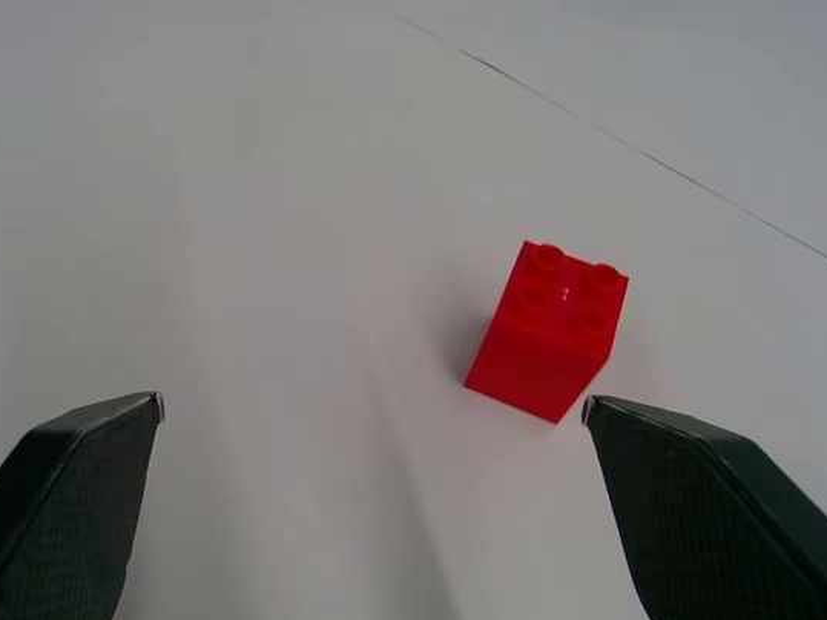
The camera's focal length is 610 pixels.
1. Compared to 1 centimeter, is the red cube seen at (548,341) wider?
Yes.
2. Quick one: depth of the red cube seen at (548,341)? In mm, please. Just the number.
154
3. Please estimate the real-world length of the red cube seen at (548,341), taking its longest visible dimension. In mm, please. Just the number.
44
